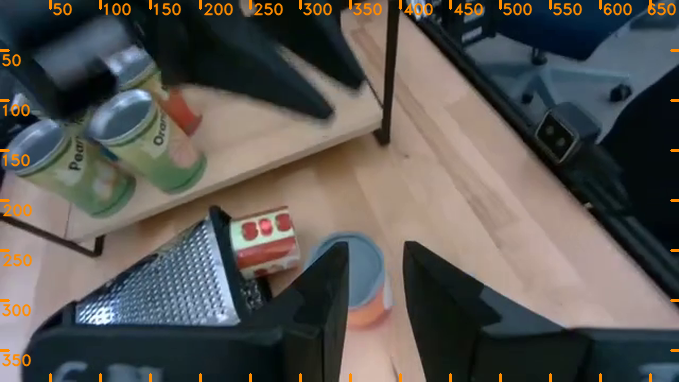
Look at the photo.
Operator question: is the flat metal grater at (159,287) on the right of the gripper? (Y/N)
N.
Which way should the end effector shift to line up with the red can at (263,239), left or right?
Going by the photo, left.
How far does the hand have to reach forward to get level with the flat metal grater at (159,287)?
0.168m more.
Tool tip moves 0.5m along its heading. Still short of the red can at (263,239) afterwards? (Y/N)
N.
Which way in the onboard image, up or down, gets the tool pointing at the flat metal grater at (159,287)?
I'd say down.
